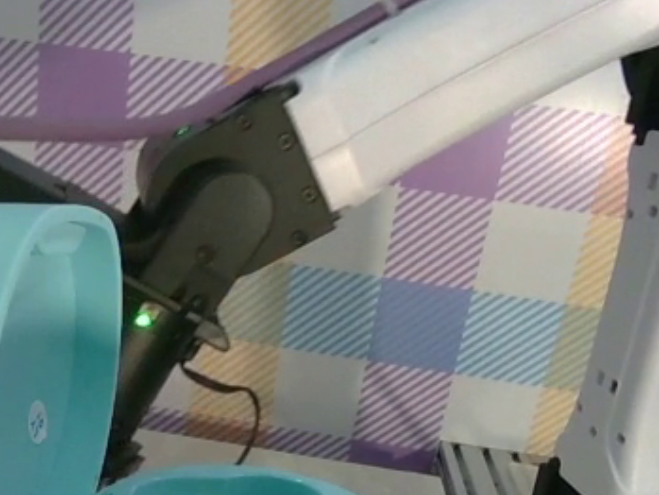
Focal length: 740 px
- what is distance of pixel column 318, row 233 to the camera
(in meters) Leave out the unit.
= 0.288
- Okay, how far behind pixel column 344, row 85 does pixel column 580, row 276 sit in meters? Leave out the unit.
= 0.454
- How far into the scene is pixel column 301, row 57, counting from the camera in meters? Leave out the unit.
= 0.302
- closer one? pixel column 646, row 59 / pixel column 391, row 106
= pixel column 391, row 106
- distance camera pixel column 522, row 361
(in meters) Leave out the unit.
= 0.756
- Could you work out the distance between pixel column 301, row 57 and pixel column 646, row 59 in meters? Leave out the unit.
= 0.175
